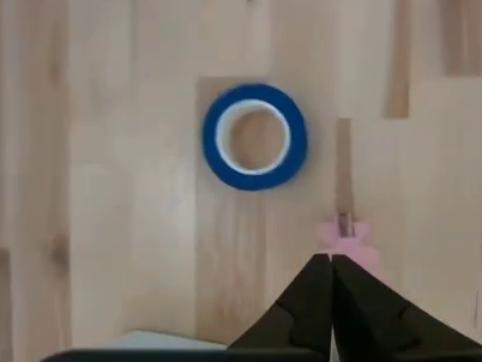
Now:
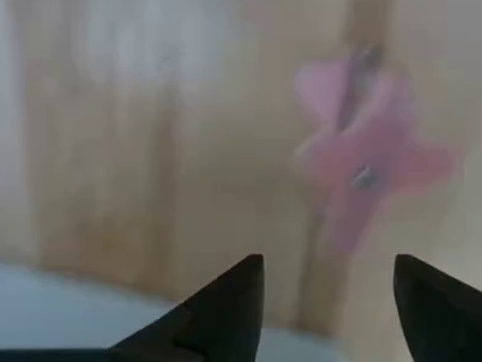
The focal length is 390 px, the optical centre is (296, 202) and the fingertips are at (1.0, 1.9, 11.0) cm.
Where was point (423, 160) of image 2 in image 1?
[382, 261]
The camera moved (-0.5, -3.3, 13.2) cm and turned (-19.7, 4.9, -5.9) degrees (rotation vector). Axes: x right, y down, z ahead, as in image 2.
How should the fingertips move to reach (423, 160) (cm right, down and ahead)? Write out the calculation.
In image 1: (382, 261)
Lens distortion: small
Corrected for the turn = (382, 261) rotated by (19.7, -4.9, 5.9) degrees = (348, 133)
Disparity in x = 348 − 423 = -75 px
Pixels from centre = 348 − 296 = 52 px
Depth = (focal length × move right − pixels from centre × move ahead) ÷ disparity = (390 × (-0.5) − 52 × 13.2) ÷ (-75) = (-195 − 686.4) ÷ (-75) = -881.4 ÷ (-75) = 11.8 cm
Right of the camera = (x − centre x) × depth ÷ focal length = (423 − 296) × 11.8 ÷ 390 = 3.8 cm
Down from the camera = (y − centre y) × depth ÷ focal length = (160 − 202) × 11.8 ÷ 390 = -1.3 cm
From the fingertips = (right, down, depth) − fingertips = (3.8, -1.3, 11.8) − (1.0, 1.9, 11.0) = (2.8, -3.2, 0.8) cm
Would the fingertips close on that exact spot? no
